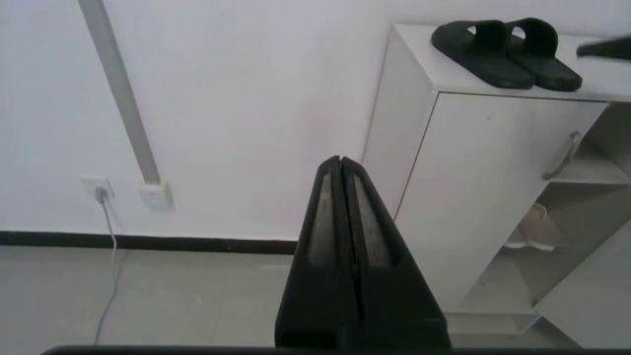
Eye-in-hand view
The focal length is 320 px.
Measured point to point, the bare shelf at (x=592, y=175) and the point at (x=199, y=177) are 94.6 cm apart.
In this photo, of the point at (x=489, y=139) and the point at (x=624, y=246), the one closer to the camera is the point at (x=489, y=139).
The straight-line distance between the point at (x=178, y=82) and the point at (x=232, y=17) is 19.4 cm.
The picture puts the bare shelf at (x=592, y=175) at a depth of 68.3 cm.
